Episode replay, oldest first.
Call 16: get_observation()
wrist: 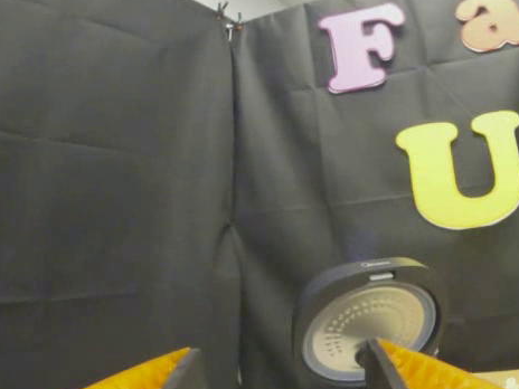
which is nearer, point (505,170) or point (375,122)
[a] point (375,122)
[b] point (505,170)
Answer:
b
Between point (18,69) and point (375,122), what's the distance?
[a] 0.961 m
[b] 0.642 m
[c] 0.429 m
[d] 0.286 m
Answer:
a
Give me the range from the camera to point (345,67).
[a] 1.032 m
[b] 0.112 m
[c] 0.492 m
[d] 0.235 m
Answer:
a
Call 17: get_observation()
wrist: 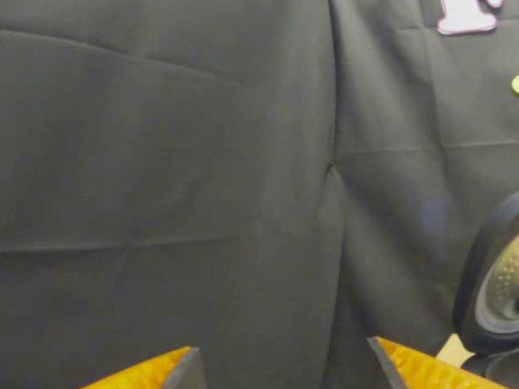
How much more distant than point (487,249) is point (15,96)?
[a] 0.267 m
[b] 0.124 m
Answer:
b
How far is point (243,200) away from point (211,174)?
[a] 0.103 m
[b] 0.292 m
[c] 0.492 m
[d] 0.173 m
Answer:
a
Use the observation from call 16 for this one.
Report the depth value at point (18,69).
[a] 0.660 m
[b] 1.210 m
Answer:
a
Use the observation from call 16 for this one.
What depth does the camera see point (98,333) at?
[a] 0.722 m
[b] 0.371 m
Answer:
a
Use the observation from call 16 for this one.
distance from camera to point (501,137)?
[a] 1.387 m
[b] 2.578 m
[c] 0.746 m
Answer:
c
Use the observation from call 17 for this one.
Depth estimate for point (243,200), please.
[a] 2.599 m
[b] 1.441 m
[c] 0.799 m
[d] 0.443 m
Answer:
c
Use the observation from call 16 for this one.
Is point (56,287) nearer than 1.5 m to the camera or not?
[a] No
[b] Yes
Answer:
b
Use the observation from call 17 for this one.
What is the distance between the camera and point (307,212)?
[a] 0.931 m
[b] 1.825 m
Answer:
a
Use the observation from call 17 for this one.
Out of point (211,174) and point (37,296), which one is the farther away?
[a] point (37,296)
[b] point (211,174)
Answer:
b
